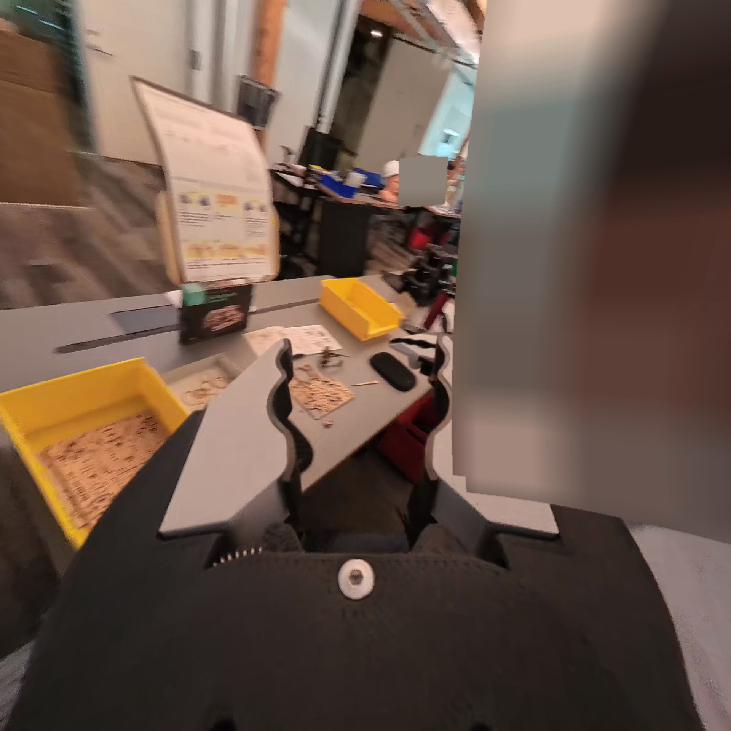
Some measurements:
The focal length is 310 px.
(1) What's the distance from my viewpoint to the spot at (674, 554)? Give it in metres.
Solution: 0.36 m
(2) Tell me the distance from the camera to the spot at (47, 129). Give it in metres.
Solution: 2.05 m
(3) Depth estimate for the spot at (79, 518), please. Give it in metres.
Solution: 0.48 m
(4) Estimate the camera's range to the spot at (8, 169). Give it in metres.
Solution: 2.02 m
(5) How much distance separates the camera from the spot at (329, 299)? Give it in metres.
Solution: 1.23 m
